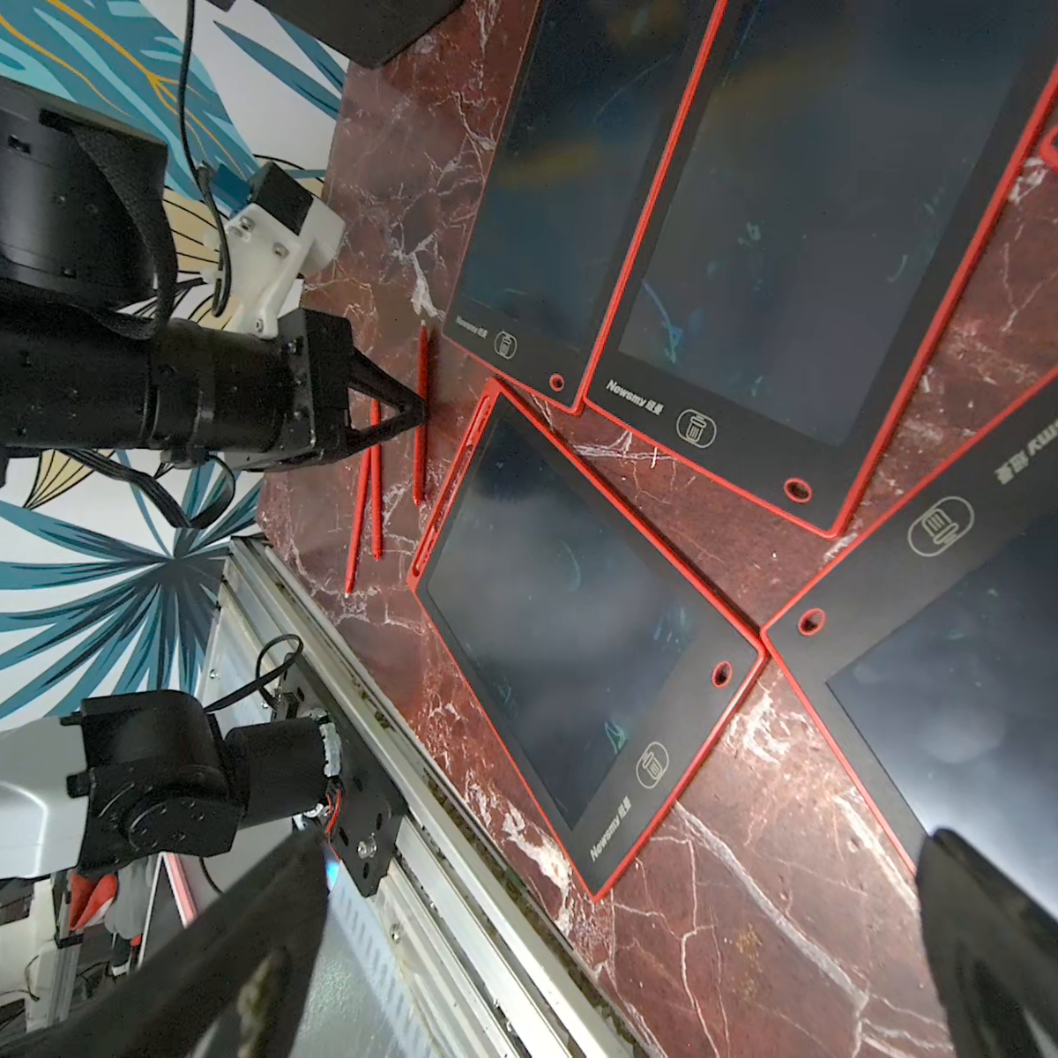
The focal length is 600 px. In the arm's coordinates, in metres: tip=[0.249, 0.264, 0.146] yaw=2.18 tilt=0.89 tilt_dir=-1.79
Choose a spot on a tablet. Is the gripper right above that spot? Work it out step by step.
Tablet: pixel (605, 655)
Spot straight below the gripper: (880, 737)
Error right in the picture ≈ -0.122 m
Error up in the picture ≈ 0.019 m
Picture right, in the arm's axes = (cos(yaw), sin(yaw)) = (cos(2.18), sin(2.18)) = (-0.572, 0.820)
Picture up, in the arm's axes = (-sin(yaw), cos(yaw)) = (-0.820, -0.572)
Move = error right × picture right + error up × picture up = -0.122 × (-0.572, 0.820) + 0.019 × (-0.820, -0.572) = (0.054, -0.111) m
Target = tip + move = (0.249, 0.264) + (0.054, -0.111) = (0.303, 0.153) m
Distance to move = √(0.054² + (-0.111)²) = 0.123 m
Lined up (within 0.02 m)? 0.123 ≥ 0.02, so no
